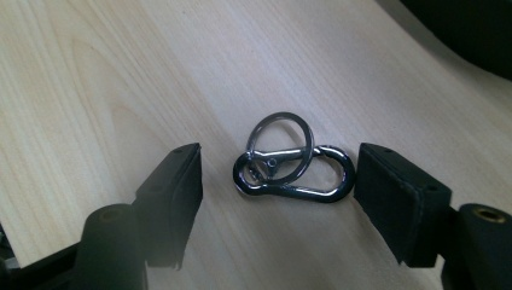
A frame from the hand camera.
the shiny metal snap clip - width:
4.4 cm
